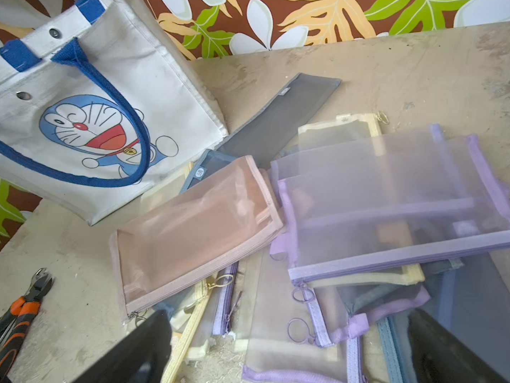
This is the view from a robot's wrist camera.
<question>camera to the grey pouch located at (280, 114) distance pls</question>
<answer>44.4 centimetres</answer>
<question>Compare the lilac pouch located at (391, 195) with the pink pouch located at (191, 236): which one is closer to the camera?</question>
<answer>the lilac pouch</answer>
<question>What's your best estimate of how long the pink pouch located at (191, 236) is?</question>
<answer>22.0 centimetres</answer>
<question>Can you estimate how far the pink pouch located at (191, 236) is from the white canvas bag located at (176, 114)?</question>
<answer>19.6 centimetres</answer>
